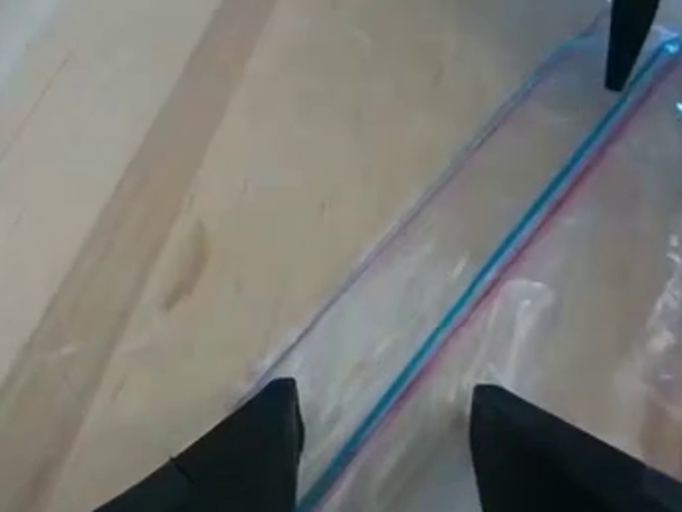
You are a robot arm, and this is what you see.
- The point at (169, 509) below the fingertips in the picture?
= Yep.
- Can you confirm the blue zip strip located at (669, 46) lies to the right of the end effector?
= Yep.
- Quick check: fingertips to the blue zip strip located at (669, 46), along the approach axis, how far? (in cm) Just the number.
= 4.9
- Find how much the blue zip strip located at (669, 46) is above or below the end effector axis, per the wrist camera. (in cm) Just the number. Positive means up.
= 6.2
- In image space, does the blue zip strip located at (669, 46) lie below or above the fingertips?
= Above.
